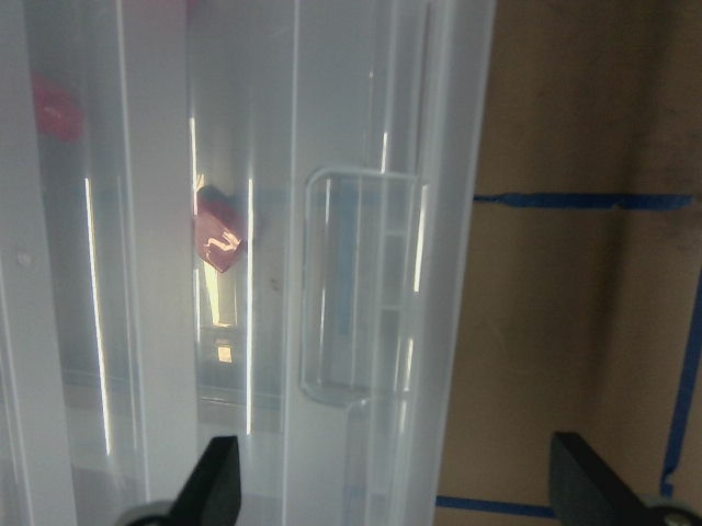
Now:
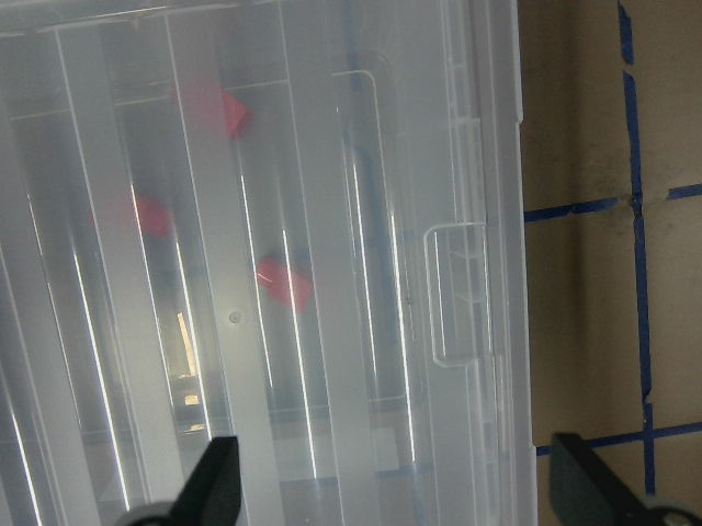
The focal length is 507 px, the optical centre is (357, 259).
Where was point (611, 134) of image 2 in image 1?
out of view
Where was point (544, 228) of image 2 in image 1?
[574, 221]
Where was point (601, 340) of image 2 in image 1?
[622, 388]
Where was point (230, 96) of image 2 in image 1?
out of view
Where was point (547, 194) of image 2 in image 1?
[588, 173]
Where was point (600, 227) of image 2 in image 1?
[656, 234]
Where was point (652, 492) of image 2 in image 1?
out of view
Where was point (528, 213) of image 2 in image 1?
[552, 195]
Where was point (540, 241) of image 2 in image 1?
[563, 237]
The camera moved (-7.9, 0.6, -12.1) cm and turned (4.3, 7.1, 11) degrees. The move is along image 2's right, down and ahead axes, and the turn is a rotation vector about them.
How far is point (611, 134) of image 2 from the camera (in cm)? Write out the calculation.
Match in image 1: out of view, so can't triangulate
Depth ≈ 45.7 cm
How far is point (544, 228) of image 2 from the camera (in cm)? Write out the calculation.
Match in image 1: (574, 221)
Lens distortion: small
With the camera's turn undone = (574, 221) rotated by (-4.3, -7.1, -11) degrees = (495, 227)
Shift in x = 495 − 544 = -49 px
Pixels from centre = 495 − 357 = 138 px
Depth = (focal length × move right − pixels from centre × move ahead) / shift = (507 × (-7.9) − 138 × (-12.1)) / (-49) = (-4005.3 − (-1669.8)) / (-49) = -2335.5 / (-49) = 47.7 cm
